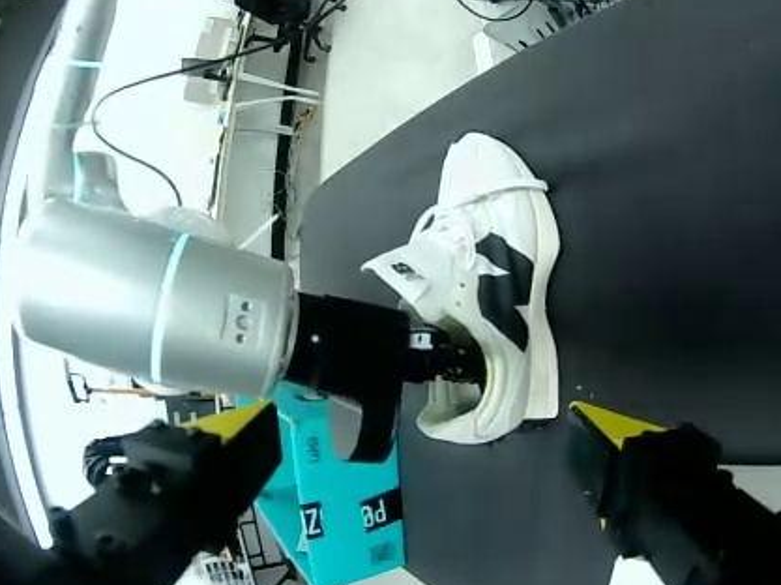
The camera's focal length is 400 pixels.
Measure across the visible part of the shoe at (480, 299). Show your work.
Physical span ≈ 23.3 cm
Edges: (440, 185), (522, 419)
Apparent span = √((522 − 440)² + (419 − 185)²) = 248 px
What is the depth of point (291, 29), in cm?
290.7
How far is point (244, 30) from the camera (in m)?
2.729
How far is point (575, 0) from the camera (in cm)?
89.3
